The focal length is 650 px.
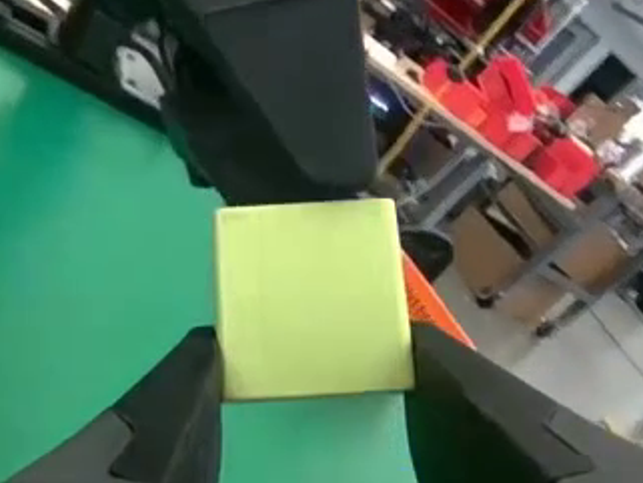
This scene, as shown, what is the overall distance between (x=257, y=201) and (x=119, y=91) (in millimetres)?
410

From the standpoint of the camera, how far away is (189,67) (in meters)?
0.164

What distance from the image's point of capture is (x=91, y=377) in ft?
0.971

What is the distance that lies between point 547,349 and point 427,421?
13.663 ft

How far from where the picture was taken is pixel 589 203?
3414 millimetres

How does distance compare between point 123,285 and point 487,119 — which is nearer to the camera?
point 123,285

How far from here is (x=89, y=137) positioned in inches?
18.04

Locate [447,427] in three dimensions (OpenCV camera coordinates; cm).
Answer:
(1.5, 2.3, 8.3)

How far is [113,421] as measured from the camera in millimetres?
68

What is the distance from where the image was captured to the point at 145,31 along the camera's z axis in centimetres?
53.7

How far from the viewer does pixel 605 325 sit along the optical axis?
5.056 metres

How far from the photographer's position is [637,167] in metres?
3.325

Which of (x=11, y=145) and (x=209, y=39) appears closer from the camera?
(x=209, y=39)

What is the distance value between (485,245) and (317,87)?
3778 mm

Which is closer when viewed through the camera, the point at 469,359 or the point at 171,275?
the point at 469,359

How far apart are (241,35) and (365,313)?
50mm

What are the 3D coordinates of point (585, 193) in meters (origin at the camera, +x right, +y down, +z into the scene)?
(1.303, -0.242, 3.427)

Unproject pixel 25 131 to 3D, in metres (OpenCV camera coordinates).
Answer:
(-0.198, -0.074, 0.408)

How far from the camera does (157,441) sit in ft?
0.211

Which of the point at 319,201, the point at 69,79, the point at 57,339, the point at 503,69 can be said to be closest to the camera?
the point at 319,201

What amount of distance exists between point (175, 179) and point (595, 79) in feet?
17.496

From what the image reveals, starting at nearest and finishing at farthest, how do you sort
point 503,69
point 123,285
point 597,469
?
1. point 597,469
2. point 123,285
3. point 503,69
